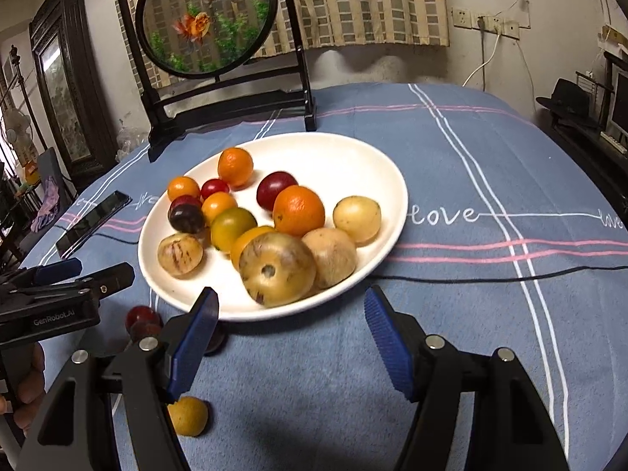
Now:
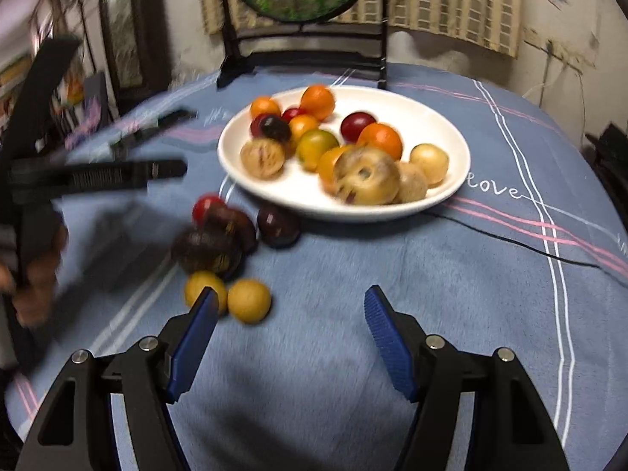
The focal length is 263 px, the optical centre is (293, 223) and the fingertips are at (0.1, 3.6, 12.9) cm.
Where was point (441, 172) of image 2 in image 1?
[373, 225]
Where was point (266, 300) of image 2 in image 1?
[202, 414]
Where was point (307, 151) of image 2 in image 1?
[220, 240]
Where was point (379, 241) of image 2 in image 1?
[311, 329]
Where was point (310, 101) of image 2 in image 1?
[225, 168]
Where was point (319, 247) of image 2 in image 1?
[247, 348]
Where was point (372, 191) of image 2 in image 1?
[280, 290]
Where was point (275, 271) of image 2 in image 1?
[207, 378]
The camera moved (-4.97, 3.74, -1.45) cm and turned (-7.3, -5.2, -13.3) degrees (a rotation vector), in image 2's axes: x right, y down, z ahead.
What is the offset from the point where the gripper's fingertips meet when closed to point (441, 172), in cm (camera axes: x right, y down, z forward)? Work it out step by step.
In image 1: (373, 225)
Lens distortion: too large to triangulate
Depth by eye ≈ 19.3 cm
Right of the camera ≈ 12.4 cm
Down from the camera ≈ -4.3 cm
Offset = (right, down, depth) - fingertips = (12.4, -4.3, 19.3) - (0.1, 3.6, 12.9) = (12.3, -7.9, 6.4) cm
Between the fingers? no
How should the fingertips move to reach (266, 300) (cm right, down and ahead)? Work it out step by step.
In image 1: (202, 414)
Lens distortion: too large to triangulate
Depth by eye ≈ 14.5 cm
Right of the camera ≈ -1.6 cm
Down from the camera ≈ 4.4 cm
Offset = (right, down, depth) - fingertips = (-1.6, 4.4, 14.5) - (0.1, 3.6, 12.9) = (-1.7, 0.8, 1.6) cm
Between the fingers? maybe
